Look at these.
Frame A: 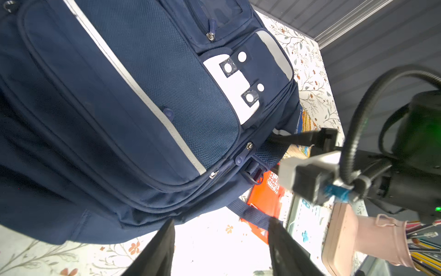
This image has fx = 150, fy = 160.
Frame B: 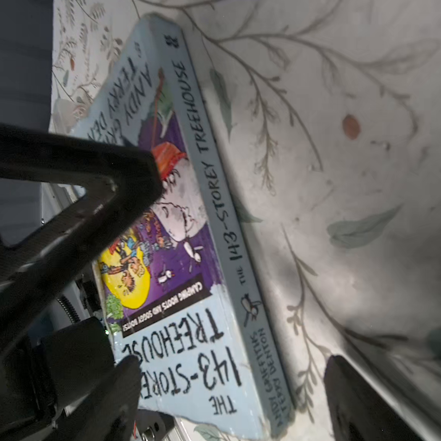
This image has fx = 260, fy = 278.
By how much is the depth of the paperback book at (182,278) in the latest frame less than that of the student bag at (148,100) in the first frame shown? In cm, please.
4.1cm
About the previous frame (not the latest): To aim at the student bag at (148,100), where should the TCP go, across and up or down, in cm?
left 8.1cm, up 4.4cm
